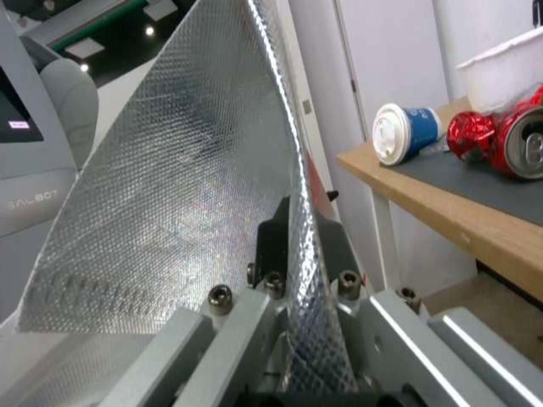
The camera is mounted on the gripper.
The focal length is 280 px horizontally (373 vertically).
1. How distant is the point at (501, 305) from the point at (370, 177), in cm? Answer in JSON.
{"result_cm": 103.3}
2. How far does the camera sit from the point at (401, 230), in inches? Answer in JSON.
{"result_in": 52.1}
